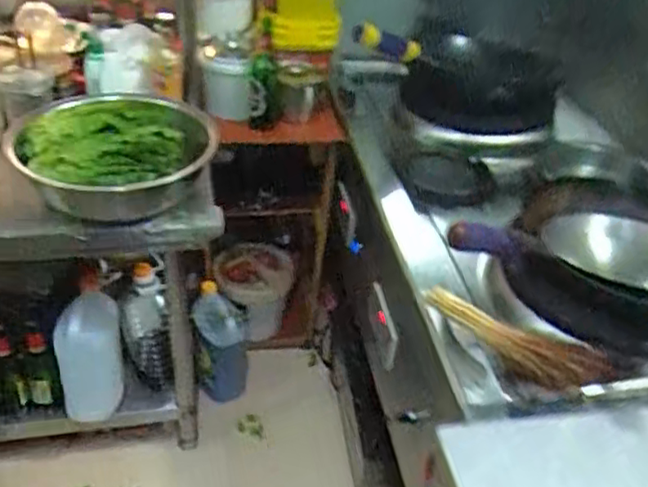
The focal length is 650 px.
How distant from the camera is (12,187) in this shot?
1221 millimetres

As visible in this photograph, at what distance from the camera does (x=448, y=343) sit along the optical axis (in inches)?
40.64

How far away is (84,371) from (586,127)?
51.22 inches

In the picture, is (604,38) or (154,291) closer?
(604,38)

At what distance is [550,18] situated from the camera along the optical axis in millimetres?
1367

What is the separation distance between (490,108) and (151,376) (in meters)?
1.064

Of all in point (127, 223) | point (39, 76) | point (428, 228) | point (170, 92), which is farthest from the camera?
point (428, 228)

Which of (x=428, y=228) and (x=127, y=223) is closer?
(x=127, y=223)

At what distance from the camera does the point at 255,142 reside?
1521 mm

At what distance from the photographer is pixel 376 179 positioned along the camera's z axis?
1.631 metres

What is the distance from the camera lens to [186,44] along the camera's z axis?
1489 millimetres

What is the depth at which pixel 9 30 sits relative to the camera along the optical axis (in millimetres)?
1424

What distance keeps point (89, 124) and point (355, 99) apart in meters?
0.644

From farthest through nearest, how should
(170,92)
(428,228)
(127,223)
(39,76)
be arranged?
(428,228) > (170,92) > (39,76) > (127,223)

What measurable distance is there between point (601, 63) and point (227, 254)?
1.080 metres

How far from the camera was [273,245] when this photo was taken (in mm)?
1882

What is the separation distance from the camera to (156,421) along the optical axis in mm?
1615

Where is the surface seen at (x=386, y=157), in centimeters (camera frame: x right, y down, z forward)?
(15.3, -21.2, 161.4)

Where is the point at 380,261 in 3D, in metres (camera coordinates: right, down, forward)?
(0.155, 0.050, 1.800)

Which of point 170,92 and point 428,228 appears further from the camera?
point 428,228

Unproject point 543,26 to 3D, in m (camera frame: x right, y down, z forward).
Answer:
(0.462, -0.455, 1.378)

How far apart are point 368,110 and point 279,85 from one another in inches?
9.14

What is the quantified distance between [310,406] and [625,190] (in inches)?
40.74
